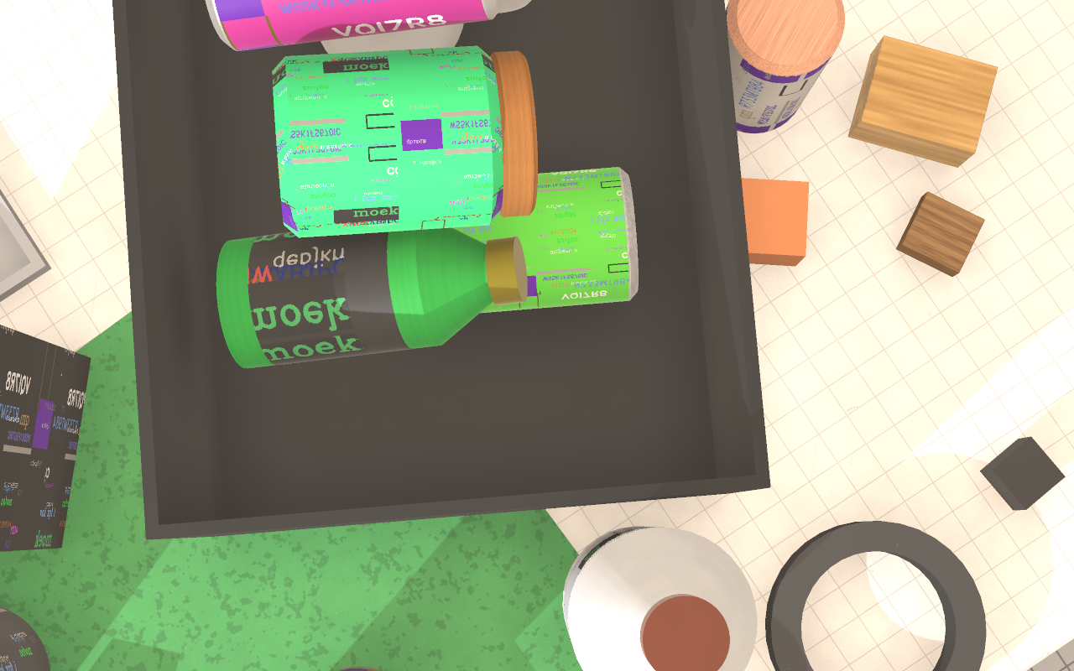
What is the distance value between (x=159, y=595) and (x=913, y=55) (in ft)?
1.520

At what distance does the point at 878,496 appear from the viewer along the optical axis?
37.50 inches

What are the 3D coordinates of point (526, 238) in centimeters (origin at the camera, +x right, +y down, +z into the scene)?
(-0.5, -4.6, 89.4)

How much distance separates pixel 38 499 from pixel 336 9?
279 millimetres

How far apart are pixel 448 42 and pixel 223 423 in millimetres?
224

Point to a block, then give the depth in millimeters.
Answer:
(940, 234), 948 millimeters

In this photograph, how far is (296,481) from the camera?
948 mm

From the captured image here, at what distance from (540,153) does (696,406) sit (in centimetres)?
15.2

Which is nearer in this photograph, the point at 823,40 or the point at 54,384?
the point at 823,40

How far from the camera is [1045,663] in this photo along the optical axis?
1792 mm

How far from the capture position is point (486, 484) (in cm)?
94.8

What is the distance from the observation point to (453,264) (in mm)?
840

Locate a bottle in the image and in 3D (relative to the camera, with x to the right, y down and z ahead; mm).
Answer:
(358, 292), at (-79, -19, 837)

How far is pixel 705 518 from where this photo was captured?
951mm

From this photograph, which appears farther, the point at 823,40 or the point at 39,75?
the point at 39,75

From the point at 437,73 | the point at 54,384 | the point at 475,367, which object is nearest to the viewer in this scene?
the point at 437,73

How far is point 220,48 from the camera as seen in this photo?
970mm

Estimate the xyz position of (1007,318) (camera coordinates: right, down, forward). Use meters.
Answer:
(0.240, -0.009, 0.961)

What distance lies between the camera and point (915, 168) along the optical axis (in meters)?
0.969
